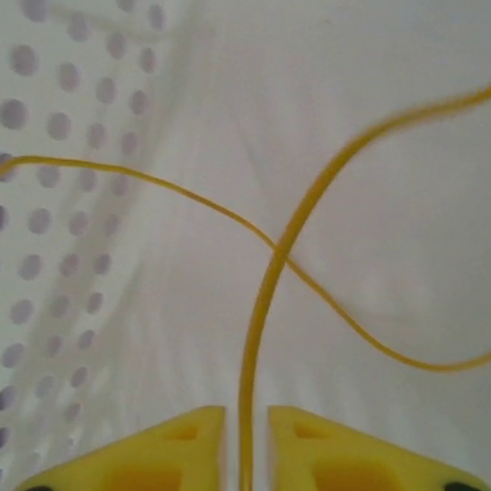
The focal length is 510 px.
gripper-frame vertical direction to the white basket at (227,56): Up.
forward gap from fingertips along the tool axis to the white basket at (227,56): 12.5cm.
